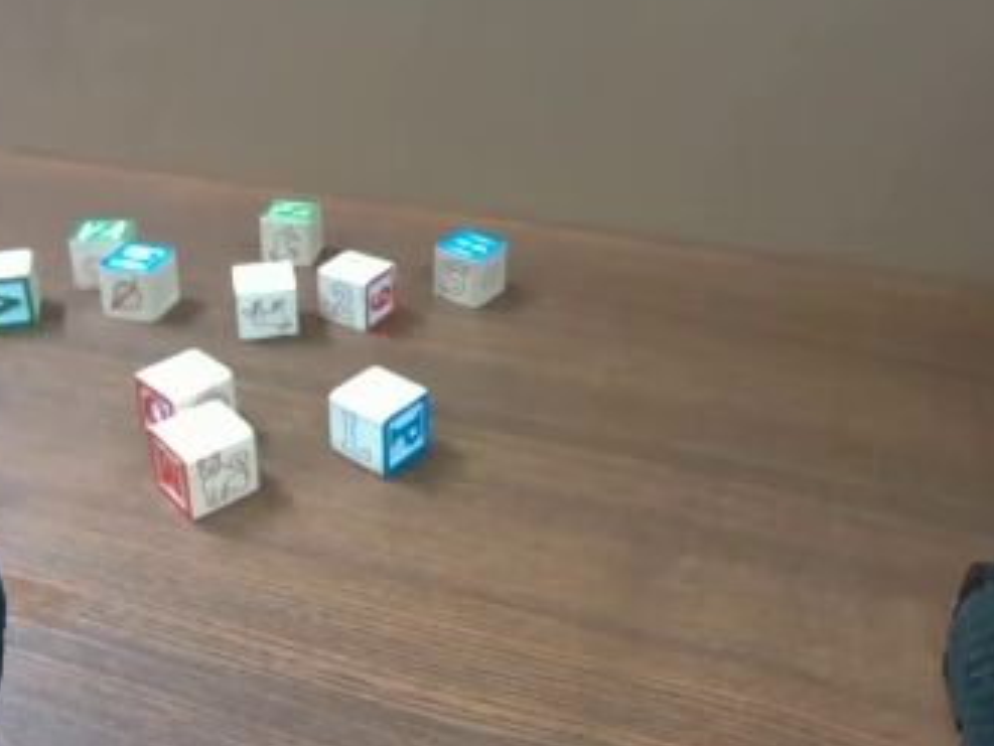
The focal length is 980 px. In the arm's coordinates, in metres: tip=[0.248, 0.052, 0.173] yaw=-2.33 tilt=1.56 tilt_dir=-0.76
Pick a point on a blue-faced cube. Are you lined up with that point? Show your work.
Blue-faced cube: at (382, 406)
Going straight down, the gripper lands: below the picture
Offset right in the picture ~ -0.034 m
Offset up in the picture ~ 0.261 m
Picture right, in the arm's axes = (cos(yaw), sin(yaw)) = (cos(-2.33), sin(-2.33)) = (-0.688, -0.725)
Picture up, in the arm's axes = (-sin(yaw), cos(yaw)) = (0.725, -0.688)
Move = offset right * picture right + offset up * picture up = -0.034 * (-0.688, -0.725) + 0.261 * (0.725, -0.688) = (0.213, -0.155) m
Goal = tip + move = (0.248, 0.052) + (0.213, -0.155) = (0.461, -0.103) m
Length of the move = sqrt(0.213**2 + (-0.155)**2) = 0.263 m
Lined up (within 0.02 m)? 0.263 >= 0.02, so no
